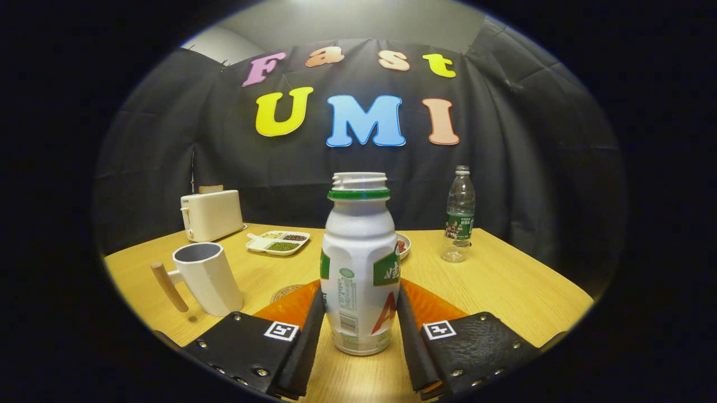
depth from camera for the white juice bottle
96mm
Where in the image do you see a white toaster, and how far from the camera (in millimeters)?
(212, 214), 417mm
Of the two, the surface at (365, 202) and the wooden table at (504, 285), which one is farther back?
The wooden table at (504, 285)
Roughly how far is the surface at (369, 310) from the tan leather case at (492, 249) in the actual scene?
No tan leather case in view
